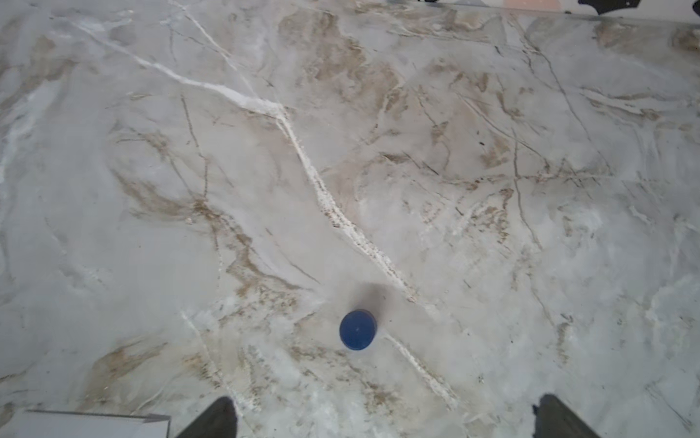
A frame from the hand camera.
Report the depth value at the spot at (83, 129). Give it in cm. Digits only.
32
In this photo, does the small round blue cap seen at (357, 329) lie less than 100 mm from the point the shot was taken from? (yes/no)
No.
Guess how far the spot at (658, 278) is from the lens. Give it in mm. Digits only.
227
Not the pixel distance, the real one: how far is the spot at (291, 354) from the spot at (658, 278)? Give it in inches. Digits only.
11
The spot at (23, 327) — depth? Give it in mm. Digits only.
283
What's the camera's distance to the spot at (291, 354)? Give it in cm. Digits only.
25
